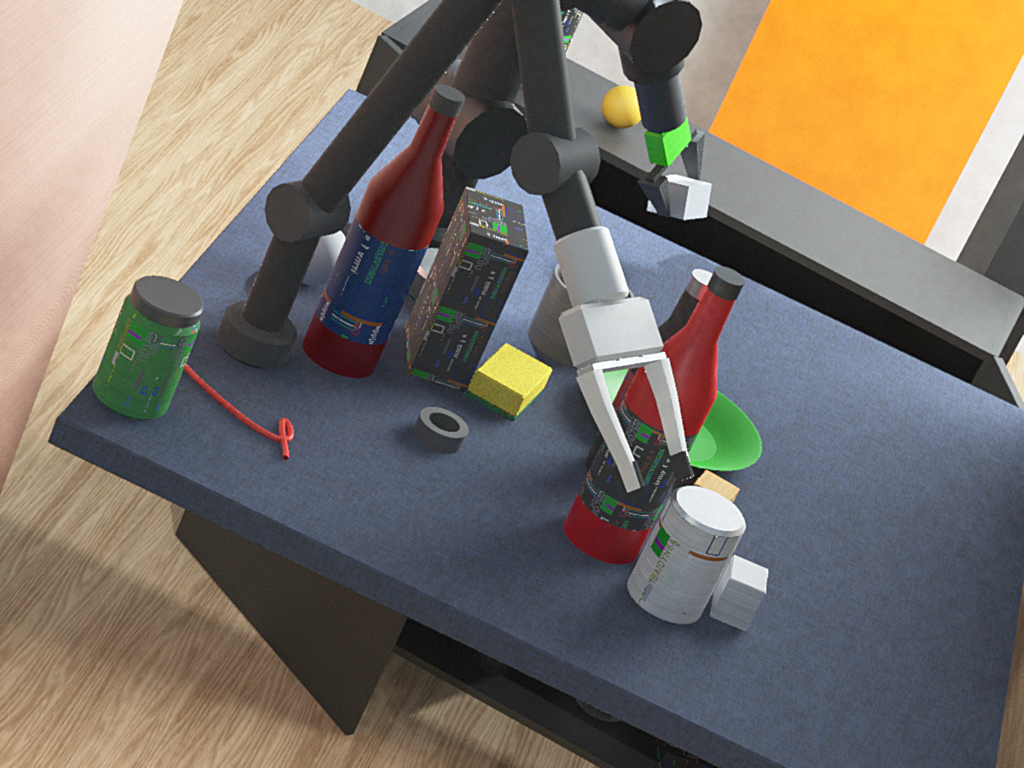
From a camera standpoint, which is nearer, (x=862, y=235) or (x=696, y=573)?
(x=696, y=573)

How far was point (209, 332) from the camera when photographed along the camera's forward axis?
2820 mm

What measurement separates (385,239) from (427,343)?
14.9cm

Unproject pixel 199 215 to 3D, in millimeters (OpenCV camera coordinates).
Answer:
(-538, -290, 5065)

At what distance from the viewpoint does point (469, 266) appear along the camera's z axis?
2.843 meters

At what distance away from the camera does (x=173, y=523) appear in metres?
4.231

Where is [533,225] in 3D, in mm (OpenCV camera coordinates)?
(24, -178, 3307)

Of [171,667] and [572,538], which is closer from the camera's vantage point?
[572,538]

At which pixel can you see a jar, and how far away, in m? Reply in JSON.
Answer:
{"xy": [148, 348], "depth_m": 2.591}

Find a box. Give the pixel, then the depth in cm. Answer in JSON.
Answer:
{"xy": [466, 289], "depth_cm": 285.6}

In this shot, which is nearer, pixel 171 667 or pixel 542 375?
pixel 542 375

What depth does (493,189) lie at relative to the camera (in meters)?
3.347

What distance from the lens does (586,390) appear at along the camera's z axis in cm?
252.8

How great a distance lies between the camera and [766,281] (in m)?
4.033

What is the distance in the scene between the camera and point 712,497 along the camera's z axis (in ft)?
8.832

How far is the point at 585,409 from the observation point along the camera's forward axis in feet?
9.791

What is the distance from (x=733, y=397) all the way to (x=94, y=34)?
0.776 metres

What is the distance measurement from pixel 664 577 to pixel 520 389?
12.26 inches

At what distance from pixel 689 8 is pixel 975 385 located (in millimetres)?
847
